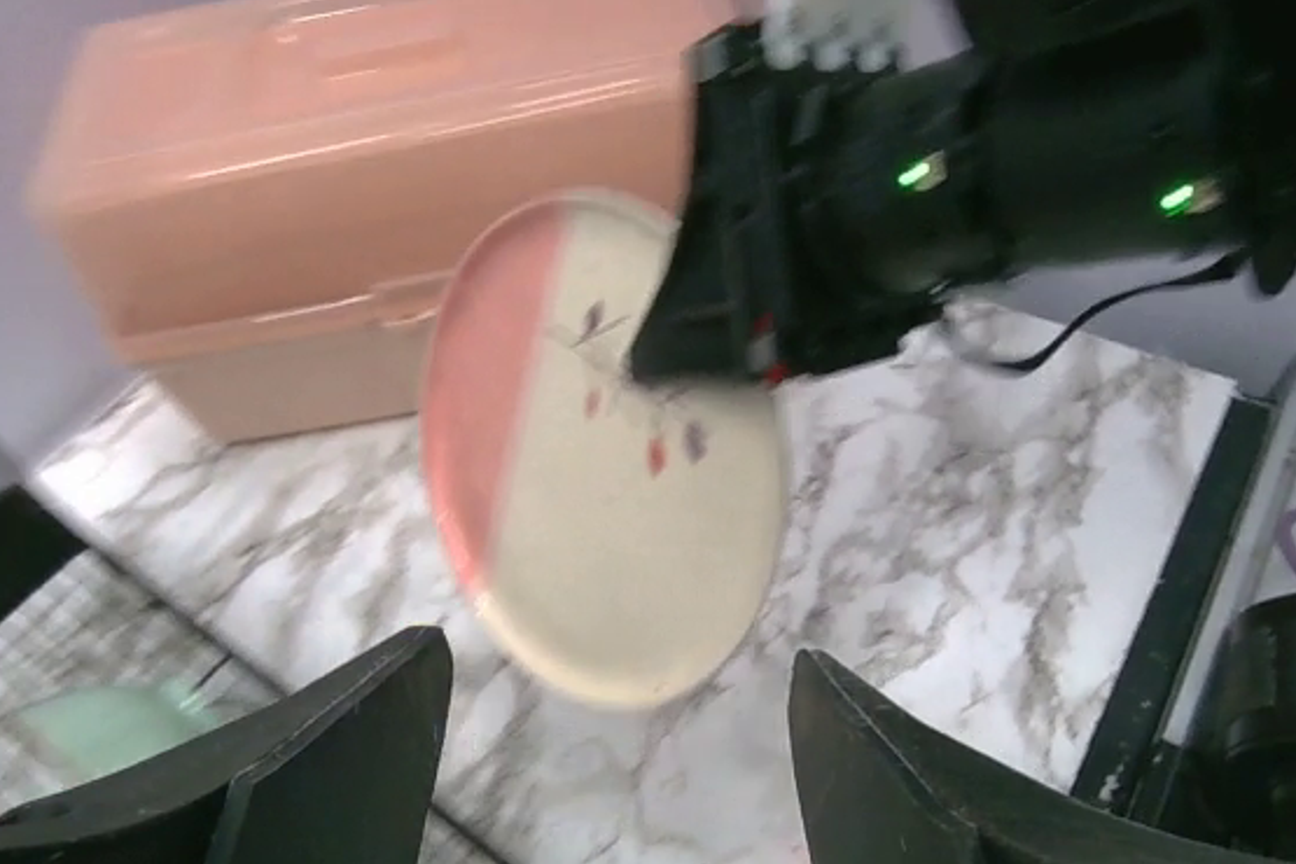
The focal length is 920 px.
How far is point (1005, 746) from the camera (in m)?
0.484
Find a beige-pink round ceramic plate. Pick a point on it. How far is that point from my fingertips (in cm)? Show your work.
Where the fingertips would meet: pixel (590, 673), depth ~ 14.9 cm
Beige-pink round ceramic plate: pixel (610, 510), depth ~ 39.0 cm
Forward = object depth - fingertip depth = 39.0 - 14.9 = 24.1 cm
Right of the fingertips ~ -0.2 cm
Down from the fingertips ~ -3.9 cm
Total distance = sqrt(forward**2 + right**2 + down**2) = sqrt(24.1**2 + (-0.2)**2 + (-3.9)**2) = 24.4 cm
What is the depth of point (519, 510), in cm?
42.8
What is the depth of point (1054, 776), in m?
0.473
